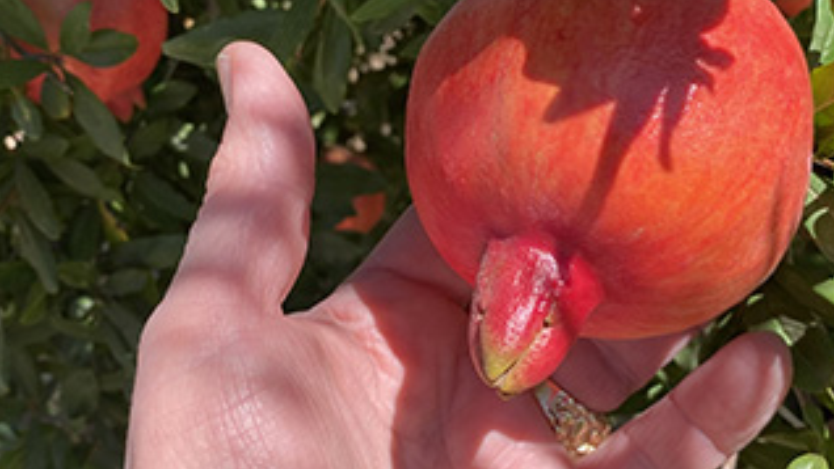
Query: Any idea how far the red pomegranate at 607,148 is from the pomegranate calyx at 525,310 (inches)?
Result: approx. 1.5 inches
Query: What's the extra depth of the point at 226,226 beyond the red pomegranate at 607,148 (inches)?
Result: approx. 4.2 inches
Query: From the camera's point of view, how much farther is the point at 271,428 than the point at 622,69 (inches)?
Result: approx. 4.0 inches
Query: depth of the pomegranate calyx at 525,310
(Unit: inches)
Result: approx. 13.7 inches
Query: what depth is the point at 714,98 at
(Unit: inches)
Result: approx. 13.3 inches
